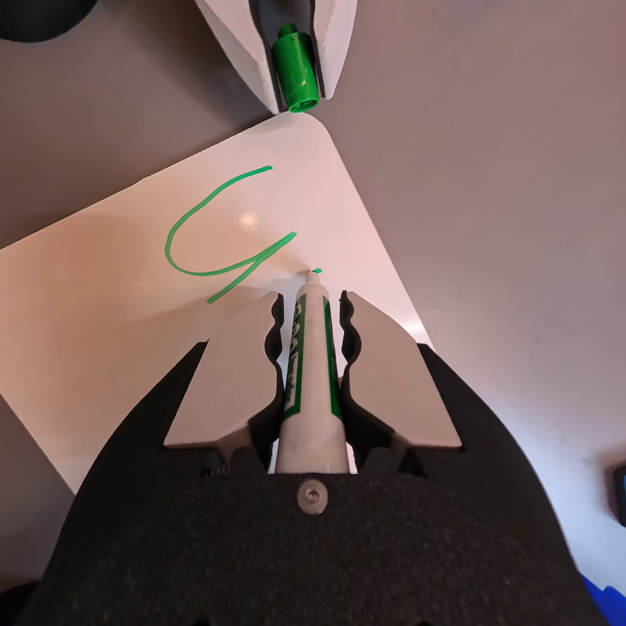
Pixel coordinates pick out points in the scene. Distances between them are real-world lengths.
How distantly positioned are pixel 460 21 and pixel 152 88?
0.628ft

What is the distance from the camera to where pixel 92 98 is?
0.467 feet

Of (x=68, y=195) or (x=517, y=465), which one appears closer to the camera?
(x=517, y=465)

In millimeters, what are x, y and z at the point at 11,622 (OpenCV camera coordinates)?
(-159, 163, 138)

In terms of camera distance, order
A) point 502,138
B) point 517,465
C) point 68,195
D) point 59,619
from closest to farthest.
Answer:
point 59,619, point 517,465, point 68,195, point 502,138

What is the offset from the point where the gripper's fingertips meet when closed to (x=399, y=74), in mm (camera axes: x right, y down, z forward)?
(54, -139, 18)

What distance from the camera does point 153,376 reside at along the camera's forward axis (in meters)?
0.15

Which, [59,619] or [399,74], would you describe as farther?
[399,74]

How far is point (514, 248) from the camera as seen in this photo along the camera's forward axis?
179 millimetres

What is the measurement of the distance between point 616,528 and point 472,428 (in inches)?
10.91

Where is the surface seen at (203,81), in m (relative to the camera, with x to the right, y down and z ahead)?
(-0.062, -0.131, 0.148)

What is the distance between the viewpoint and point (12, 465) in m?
0.15

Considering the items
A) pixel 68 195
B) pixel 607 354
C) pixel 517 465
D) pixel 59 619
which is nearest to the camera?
pixel 59 619

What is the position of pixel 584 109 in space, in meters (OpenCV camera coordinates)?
(0.185, -0.139, 0.179)

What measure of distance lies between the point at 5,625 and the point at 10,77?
28.7 cm

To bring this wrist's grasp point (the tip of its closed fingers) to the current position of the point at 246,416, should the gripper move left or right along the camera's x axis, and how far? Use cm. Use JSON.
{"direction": "left", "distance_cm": 1.7}

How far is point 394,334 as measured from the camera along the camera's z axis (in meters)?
0.10

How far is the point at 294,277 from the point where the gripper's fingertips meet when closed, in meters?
0.02

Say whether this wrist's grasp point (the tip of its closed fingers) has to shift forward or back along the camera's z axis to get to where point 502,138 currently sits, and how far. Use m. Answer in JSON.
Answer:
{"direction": "forward", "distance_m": 0.029}

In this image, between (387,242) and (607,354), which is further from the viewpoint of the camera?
(607,354)

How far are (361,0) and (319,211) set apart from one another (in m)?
0.13

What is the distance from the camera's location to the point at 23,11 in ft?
0.42

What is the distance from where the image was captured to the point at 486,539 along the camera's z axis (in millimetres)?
44

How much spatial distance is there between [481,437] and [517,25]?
10.12 inches

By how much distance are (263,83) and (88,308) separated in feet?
0.48

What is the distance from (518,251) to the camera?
179mm

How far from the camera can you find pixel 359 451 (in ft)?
0.25
